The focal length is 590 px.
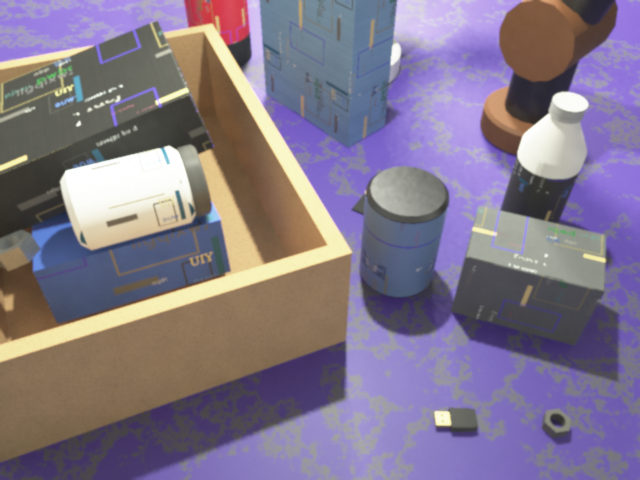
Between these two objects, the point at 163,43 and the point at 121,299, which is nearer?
the point at 121,299

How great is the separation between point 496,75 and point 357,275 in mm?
436

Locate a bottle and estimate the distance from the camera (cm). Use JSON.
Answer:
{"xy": [548, 162], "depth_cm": 54.5}

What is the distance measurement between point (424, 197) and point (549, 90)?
0.276 metres

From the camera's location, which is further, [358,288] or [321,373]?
[358,288]

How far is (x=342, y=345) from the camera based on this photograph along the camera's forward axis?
54.1 cm

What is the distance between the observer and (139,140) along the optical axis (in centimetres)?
52.7

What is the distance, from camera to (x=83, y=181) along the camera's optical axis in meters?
0.476

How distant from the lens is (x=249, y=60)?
2.896 feet

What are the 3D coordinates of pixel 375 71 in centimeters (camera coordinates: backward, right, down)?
(-69.1, 6.5, -19.7)

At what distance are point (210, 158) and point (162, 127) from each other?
19.3 centimetres

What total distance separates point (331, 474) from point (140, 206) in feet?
0.859

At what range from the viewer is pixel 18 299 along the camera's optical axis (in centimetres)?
57.1

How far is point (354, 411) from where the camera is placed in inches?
19.53

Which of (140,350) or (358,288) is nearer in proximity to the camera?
(140,350)

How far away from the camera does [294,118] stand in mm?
783

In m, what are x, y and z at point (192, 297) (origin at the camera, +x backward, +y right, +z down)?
(-0.427, -0.092, 0.041)

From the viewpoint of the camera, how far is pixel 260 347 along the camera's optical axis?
498mm
